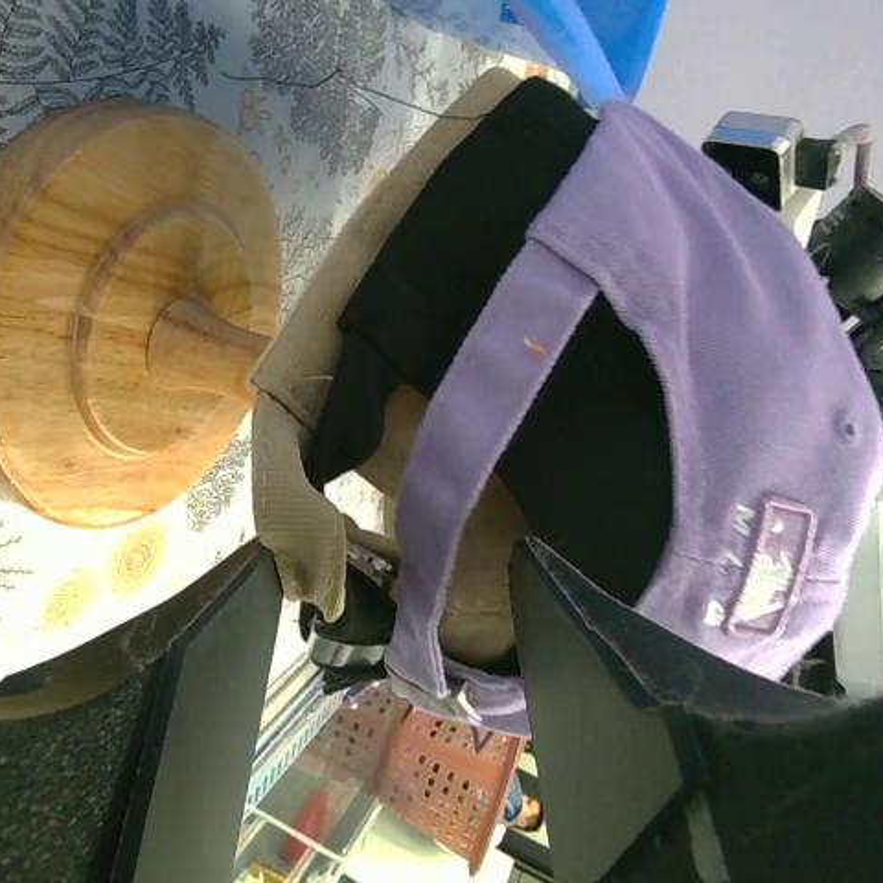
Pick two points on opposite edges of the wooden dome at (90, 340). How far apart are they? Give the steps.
Physical span ≈ 14.0 cm
Edge pixels: (33, 511), (170, 109)
Span in the image = √((170 − 33)² + (511 − 109)²) = 425 px
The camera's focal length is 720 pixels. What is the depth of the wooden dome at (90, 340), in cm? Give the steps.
Distance from the camera = focal length × physical span ÷ span in the image = 720 × 14.0 ÷ 425 = 23.7 cm
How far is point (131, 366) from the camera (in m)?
0.243
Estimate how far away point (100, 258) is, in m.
0.220
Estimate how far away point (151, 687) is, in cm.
7.5
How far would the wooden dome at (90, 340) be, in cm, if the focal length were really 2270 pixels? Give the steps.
Distance from the camera = focal length × physical span ÷ span in the image = 2270 × 14.0 ÷ 425 = 74.8 cm
